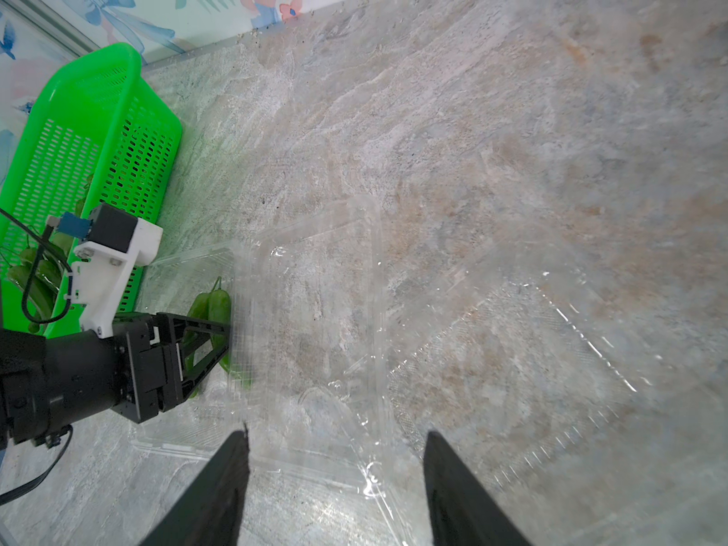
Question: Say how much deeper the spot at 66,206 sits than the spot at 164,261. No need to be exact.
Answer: 3 in

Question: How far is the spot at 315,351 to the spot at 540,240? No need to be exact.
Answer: 8 in

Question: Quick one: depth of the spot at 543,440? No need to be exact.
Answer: 8 in

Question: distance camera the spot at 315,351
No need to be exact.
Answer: 11 in

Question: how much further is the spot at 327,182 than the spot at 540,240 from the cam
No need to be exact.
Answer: 3 in

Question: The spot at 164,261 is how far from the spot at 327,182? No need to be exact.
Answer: 10 in

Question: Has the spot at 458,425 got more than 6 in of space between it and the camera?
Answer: Yes

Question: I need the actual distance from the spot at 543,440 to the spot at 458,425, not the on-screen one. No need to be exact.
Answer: 2 in

